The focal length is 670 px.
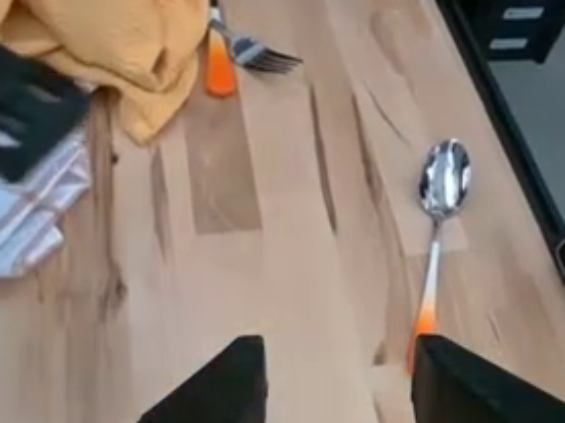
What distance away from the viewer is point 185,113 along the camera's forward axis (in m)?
0.491

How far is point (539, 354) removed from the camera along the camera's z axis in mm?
396

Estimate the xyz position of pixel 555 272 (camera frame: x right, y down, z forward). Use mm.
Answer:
(176, 40, 432)

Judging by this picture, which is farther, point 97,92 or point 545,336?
point 97,92

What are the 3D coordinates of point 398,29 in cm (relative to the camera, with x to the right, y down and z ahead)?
(9.6, -15.1, 56.7)

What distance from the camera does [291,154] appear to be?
0.475m

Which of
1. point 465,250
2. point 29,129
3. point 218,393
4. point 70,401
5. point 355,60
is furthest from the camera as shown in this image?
point 355,60

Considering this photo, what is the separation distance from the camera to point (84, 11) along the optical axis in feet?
1.558

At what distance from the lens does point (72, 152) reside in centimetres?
45.8

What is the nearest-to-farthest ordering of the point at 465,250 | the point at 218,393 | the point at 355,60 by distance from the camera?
the point at 218,393
the point at 465,250
the point at 355,60

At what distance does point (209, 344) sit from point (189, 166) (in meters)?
0.136

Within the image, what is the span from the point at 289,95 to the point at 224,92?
0.164 ft

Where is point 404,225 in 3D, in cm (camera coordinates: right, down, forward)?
(8.1, 1.0, 44.5)

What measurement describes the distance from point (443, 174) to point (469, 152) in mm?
45

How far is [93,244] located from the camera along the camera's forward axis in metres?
0.416

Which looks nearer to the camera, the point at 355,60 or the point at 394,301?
the point at 394,301

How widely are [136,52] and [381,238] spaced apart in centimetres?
21.7

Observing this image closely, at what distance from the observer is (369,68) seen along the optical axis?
535 millimetres

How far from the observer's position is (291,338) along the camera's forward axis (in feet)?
1.275

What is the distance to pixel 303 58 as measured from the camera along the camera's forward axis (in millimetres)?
538

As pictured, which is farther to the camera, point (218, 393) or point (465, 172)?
point (465, 172)

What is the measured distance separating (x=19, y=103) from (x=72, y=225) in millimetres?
156

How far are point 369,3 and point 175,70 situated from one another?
19.3 centimetres
